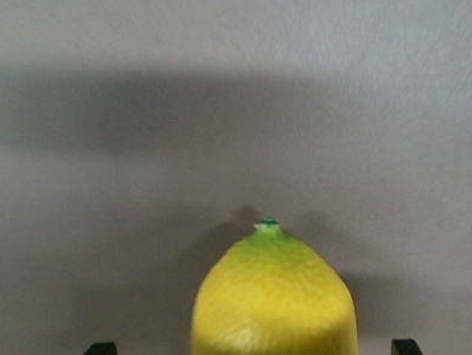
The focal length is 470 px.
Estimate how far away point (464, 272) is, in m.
0.192
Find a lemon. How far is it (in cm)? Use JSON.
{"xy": [274, 337], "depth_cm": 13.5}
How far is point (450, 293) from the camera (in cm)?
19.4
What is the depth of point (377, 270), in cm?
19.2
